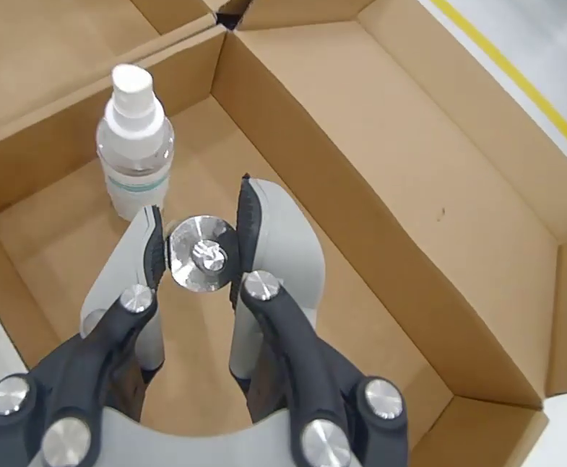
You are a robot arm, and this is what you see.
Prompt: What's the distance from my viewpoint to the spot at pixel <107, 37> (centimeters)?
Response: 26.7cm or so.

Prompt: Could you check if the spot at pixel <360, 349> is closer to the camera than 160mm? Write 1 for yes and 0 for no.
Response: 0

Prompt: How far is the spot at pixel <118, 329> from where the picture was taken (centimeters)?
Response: I'd estimate 7.6cm.

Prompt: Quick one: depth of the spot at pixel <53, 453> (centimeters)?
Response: It's roughly 5.0cm from the lens.

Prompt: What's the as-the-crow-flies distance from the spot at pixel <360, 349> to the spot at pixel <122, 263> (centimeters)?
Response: That's roughly 22.6cm.

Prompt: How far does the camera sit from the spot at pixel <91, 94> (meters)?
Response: 0.186m, roughly.

